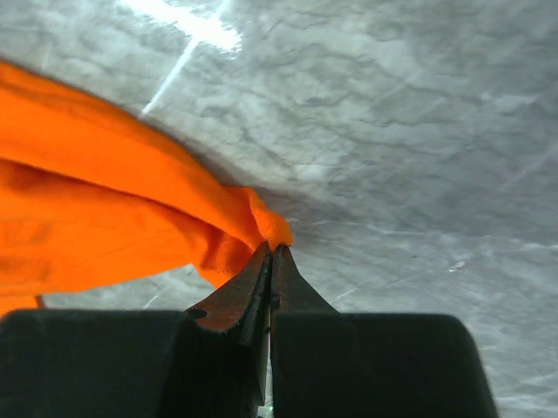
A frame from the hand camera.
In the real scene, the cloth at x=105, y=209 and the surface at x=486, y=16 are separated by 0.183 metres, point to point.
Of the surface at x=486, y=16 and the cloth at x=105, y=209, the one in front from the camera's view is the surface at x=486, y=16.
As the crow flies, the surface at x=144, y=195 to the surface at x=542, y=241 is 0.186 metres.
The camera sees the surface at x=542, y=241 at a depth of 0.151 metres.
